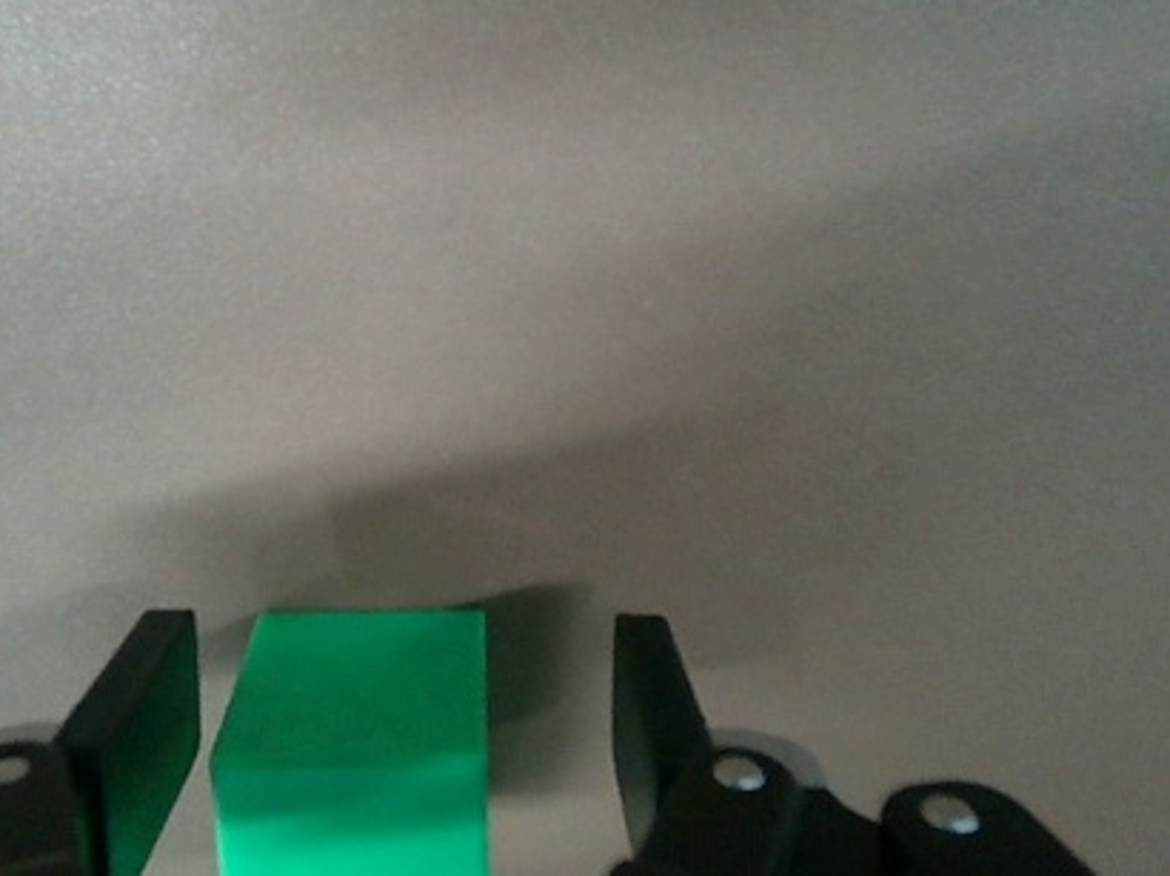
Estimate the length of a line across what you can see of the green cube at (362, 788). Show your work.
Actual span ≈ 3.3 cm
Opposite edges: (212, 790), (489, 787)
Apparent span = √((489 − 212)² + (790 − 787)²) = 277 px
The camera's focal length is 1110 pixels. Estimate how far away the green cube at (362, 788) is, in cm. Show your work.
Distance from the camera = focal length × actual span / apparent span = 1110 × 3.3 / 277 = 13.2 cm
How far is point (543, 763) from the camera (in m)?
0.175
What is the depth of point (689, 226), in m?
0.153
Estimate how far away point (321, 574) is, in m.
0.168
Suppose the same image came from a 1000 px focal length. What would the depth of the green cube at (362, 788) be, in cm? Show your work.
Distance from the camera = focal length × actual span / apparent span = 1000 × 3.3 / 277 = 11.9 cm
